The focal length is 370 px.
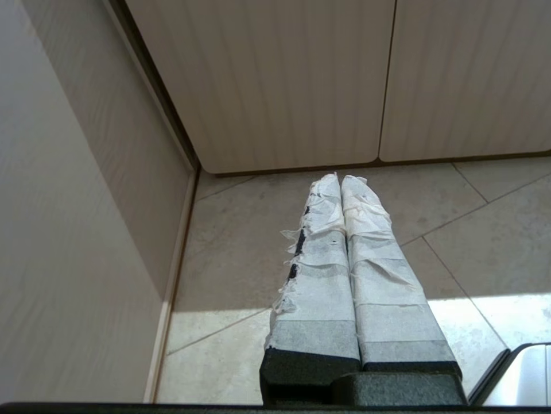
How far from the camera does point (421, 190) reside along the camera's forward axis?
868 mm

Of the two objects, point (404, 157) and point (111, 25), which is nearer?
point (111, 25)

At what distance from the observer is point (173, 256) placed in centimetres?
82.8

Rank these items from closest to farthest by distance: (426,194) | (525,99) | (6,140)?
(6,140) < (525,99) < (426,194)

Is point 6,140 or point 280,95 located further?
point 280,95

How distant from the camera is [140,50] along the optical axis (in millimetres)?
700

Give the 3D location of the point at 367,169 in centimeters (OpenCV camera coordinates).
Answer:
(23.3, -9.4, 92.7)

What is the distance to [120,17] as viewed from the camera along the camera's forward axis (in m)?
0.642

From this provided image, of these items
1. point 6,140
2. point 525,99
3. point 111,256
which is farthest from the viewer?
point 525,99

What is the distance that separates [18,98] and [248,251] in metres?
0.513

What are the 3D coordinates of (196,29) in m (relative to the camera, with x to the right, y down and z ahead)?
(-0.127, -0.289, 0.621)

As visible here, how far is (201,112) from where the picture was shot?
0.769 metres

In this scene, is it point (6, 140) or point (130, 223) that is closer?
point (6, 140)

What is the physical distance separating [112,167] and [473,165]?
0.800m

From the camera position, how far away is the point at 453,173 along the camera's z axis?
0.885 meters

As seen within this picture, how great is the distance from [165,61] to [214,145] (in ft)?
0.713

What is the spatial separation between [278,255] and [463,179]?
1.595ft

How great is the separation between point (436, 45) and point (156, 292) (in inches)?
27.06

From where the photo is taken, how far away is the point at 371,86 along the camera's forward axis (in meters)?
0.701

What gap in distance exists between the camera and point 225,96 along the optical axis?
733mm

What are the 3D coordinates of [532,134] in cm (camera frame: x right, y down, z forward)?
(57.9, -16.3, 78.8)

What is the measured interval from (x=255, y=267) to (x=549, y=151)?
782 mm

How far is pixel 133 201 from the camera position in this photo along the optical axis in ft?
2.208
